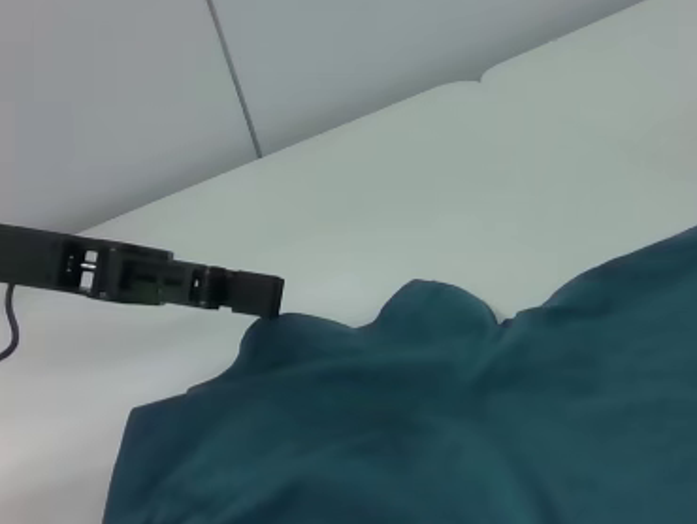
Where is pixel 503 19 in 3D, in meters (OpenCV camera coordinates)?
(0.127, -0.198, 0.923)

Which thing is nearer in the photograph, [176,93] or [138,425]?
[138,425]

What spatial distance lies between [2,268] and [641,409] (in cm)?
26.2

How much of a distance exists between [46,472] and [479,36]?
516 mm

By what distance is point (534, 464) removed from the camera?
0.459 meters

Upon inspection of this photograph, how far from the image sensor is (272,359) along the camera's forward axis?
1.936ft

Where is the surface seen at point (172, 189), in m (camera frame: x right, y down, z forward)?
(-0.135, -0.056, 0.881)

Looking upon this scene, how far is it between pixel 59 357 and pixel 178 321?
71mm

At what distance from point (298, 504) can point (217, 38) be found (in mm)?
461

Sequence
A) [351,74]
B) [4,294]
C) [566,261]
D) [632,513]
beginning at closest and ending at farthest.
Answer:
[632,513] < [566,261] < [4,294] < [351,74]

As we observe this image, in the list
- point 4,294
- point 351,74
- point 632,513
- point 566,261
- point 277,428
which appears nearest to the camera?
point 632,513

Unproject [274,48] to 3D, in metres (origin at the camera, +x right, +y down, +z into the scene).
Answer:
(-0.057, -0.163, 0.866)

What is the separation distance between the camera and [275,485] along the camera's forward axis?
492 mm

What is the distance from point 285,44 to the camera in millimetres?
868

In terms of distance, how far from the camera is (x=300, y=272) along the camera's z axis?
2.255ft

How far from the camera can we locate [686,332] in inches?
19.93

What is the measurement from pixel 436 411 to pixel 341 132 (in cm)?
39.0

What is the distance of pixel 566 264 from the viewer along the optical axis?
23.78 inches

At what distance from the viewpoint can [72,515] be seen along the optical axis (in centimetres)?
53.8

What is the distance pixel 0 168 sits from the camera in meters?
0.830

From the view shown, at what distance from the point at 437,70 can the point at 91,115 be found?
277 millimetres

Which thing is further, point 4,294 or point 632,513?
point 4,294

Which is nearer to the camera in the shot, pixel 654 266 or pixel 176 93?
pixel 654 266
